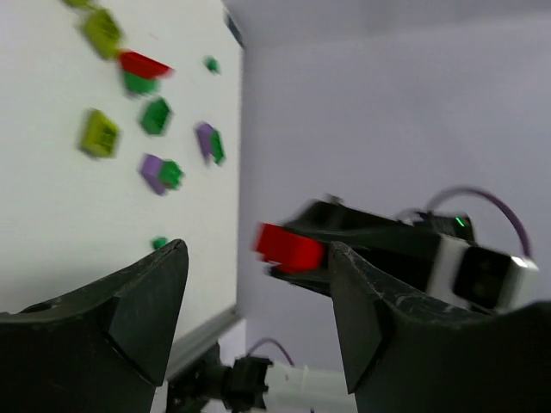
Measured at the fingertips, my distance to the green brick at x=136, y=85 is 0.378 m.
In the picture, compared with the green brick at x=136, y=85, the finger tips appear lower.
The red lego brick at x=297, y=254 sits 0.204 m from the camera.
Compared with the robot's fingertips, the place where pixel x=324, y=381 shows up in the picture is lower.
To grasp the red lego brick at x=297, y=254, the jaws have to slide right.
